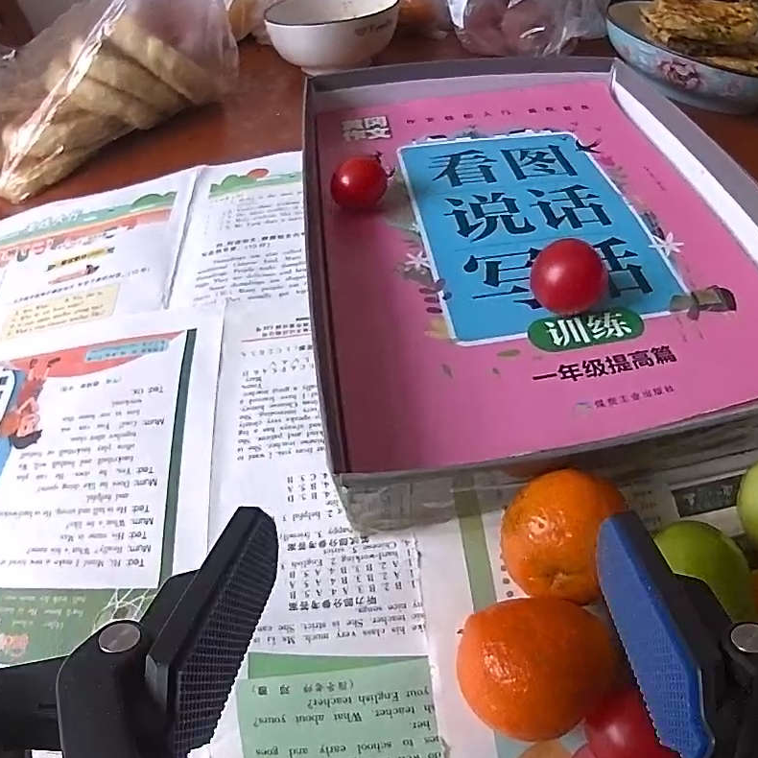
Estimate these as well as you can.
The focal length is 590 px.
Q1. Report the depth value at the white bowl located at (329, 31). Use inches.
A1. 15.5

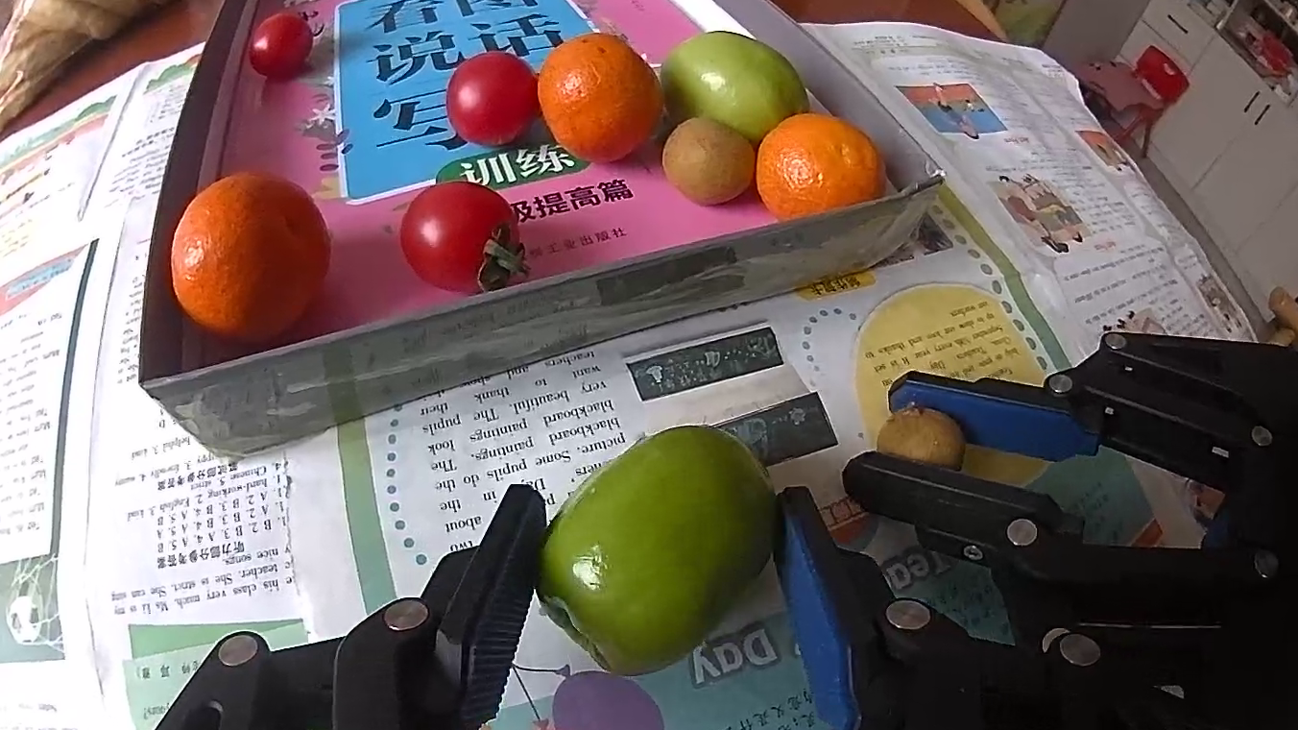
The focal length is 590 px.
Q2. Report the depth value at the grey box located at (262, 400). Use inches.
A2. 4.3

